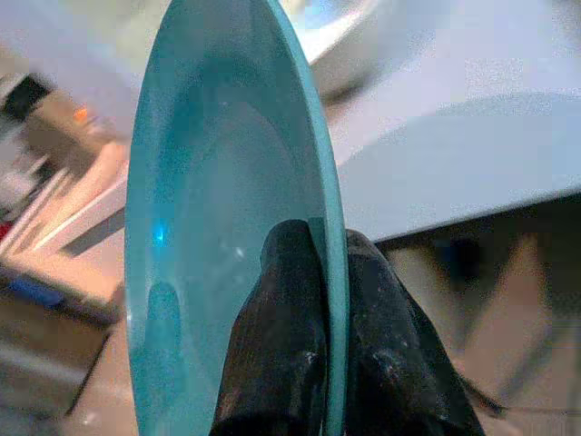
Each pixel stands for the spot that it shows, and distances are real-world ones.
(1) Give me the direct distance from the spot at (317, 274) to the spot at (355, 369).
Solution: It's about 0.019 m.
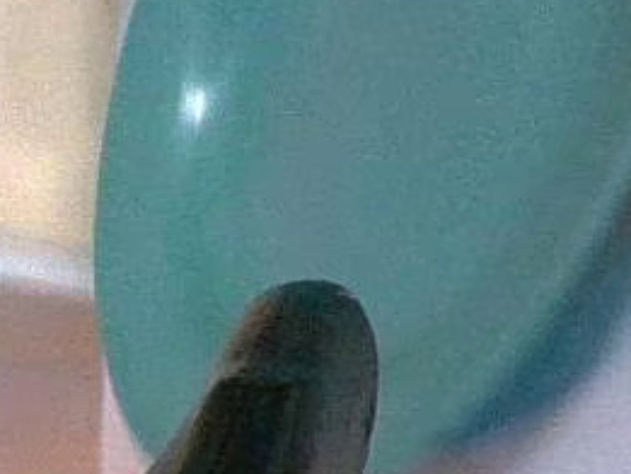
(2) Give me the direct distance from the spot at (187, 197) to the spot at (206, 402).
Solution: It's about 0.223 m.
